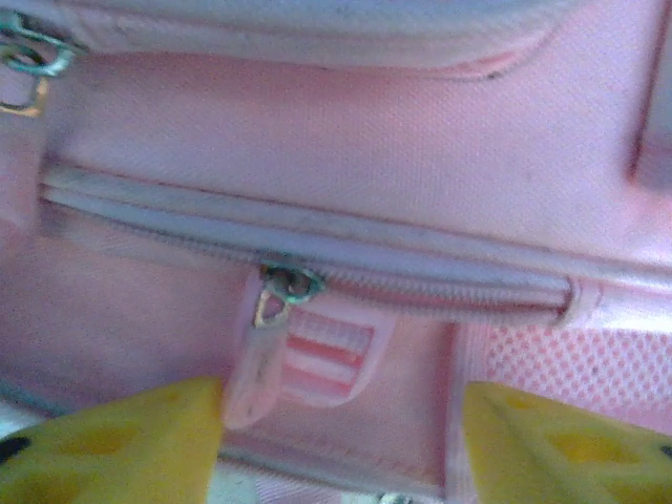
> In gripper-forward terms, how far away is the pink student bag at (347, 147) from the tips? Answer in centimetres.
0.6 cm.
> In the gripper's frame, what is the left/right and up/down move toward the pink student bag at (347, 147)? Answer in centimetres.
0.1 cm right / 5.6 cm up.
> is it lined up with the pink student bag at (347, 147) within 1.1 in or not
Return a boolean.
False
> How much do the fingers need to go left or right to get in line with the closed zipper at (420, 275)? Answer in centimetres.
1.4 cm right.
